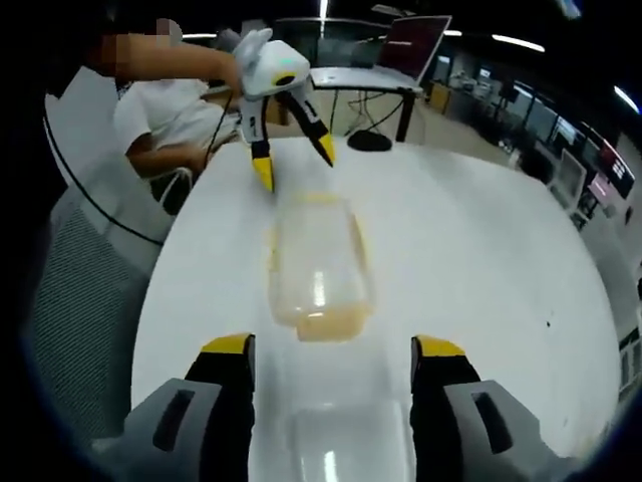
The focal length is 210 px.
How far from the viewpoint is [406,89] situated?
14.95 inches

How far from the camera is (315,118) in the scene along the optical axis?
23.9 centimetres

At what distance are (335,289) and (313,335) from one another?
5.5cm

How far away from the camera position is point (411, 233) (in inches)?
10.97

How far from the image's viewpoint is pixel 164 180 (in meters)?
0.626

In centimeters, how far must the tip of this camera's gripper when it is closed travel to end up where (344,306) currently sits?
8.0

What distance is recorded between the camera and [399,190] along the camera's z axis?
34.0 centimetres

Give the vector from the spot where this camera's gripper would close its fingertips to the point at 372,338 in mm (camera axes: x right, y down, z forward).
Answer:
(30, 36, 62)

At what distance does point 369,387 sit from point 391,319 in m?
0.073

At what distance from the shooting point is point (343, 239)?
264 millimetres

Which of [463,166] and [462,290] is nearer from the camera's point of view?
[462,290]

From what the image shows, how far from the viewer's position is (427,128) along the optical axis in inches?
105.36

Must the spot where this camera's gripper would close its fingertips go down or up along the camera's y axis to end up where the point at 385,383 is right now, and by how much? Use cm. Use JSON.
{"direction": "down", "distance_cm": 7.3}

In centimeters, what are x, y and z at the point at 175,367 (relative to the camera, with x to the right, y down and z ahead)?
(-16.1, 12.7, 14.9)

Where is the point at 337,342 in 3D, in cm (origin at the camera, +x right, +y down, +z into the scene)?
(0.7, 9.3, 18.6)

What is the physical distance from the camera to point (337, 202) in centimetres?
30.7

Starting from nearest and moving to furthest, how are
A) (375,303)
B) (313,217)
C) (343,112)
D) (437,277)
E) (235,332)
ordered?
(235,332)
(375,303)
(437,277)
(313,217)
(343,112)

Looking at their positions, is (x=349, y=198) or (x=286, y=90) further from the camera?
(x=349, y=198)

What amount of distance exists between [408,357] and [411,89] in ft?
1.737

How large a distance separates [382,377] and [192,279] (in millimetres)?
235

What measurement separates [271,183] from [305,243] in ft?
0.283

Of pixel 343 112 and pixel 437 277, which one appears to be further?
pixel 343 112

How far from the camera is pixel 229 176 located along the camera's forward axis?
347 millimetres

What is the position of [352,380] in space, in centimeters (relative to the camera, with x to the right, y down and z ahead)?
(2.1, 12.3, 16.3)

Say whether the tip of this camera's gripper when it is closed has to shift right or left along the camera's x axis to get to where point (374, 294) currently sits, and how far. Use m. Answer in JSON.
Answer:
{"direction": "right", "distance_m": 0.037}

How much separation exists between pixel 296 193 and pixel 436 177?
11.26 inches

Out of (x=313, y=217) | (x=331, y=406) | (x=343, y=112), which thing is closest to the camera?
(x=331, y=406)
